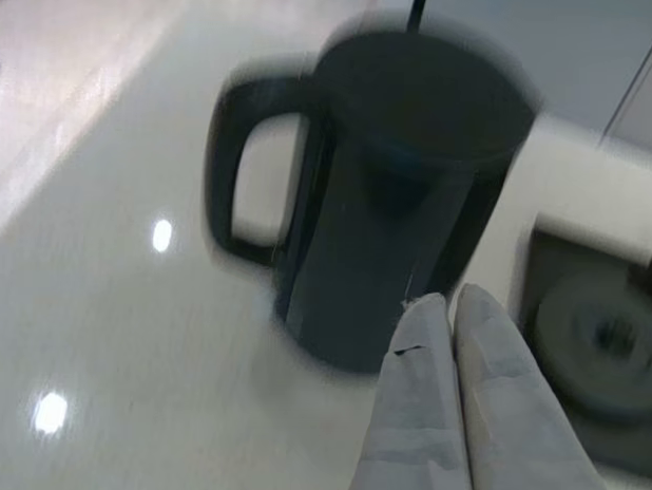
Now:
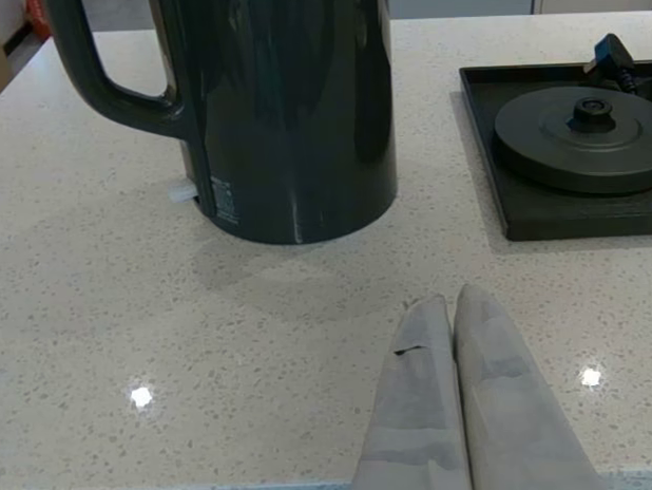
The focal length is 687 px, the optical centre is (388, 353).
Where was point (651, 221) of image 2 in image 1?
[615, 461]
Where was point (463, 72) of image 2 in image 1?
[537, 224]
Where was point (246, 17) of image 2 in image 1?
[359, 242]
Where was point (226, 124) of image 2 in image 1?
[316, 287]
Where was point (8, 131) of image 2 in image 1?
[135, 131]
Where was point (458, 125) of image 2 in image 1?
[512, 276]
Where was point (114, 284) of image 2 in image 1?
[188, 360]
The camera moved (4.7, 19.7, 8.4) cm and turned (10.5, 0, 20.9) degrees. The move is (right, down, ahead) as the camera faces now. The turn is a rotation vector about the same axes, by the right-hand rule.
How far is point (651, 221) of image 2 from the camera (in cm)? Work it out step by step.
Same point in image 1: (615, 461)
Lens distortion: small
With the camera's turn undone = (615, 461) rotated by (-10.5, 0, -20.9) degrees = (671, 499)
Parallax in y = 499 − 221 = 278 px
Pixels from centre = 499 − 353 = 146 px
Depth = (focal length × move down − pixels from centre × move ahead) ÷ parallax = (687 × 19.7 − 146 × 8.4) ÷ 278 = (13533.9 − 1226.4) ÷ 278 = 12307.5 ÷ 278 = 44.3 cm
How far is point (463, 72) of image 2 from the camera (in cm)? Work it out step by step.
Same point in image 1: (537, 224)
Lens distortion: small
With the camera's turn undone = (537, 224) rotated by (-10.5, 0, -20.9) degrees = (501, 305)
Parallax in y = 305 − 72 = 233 px
Pixels from centre = 305 − 353 = -48 px
Depth = (focal length × move down − pixels from centre × move ahead) ÷ parallax = (687 × 19.7 − (-48) × 8.4) ÷ 233 = (13533.9 − (-403.2)) ÷ 233 = 13937.1 ÷ 233 = 59.8 cm
